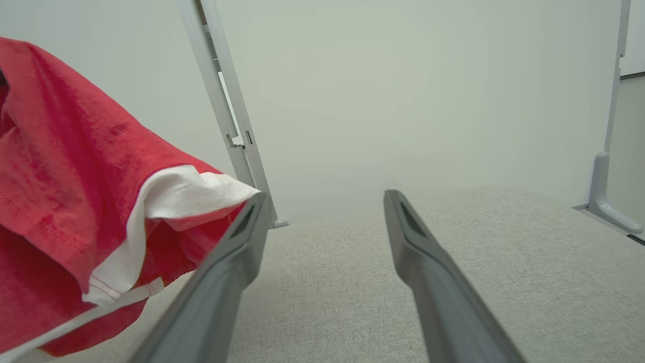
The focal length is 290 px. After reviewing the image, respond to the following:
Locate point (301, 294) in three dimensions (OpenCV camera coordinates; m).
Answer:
(-0.024, 0.130, 0.332)

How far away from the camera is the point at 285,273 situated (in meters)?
0.373

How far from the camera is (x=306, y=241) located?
1.449 ft

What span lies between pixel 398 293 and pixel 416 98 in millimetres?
549

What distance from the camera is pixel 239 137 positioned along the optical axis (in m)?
0.740

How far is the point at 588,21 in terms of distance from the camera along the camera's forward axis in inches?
26.44

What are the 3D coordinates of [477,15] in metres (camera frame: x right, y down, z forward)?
(0.363, -0.387, 0.660)

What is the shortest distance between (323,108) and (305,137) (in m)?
0.088

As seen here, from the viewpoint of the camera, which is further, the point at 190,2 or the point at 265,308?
the point at 190,2

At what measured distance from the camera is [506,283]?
0.297 m

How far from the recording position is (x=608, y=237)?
342 mm

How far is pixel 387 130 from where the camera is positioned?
0.745m

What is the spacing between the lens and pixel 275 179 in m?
0.780

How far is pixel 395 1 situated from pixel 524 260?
59.5cm

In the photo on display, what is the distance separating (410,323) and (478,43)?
68.4cm

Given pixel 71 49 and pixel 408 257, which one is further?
pixel 71 49

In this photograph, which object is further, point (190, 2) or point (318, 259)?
point (190, 2)

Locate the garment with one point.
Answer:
(55, 189)
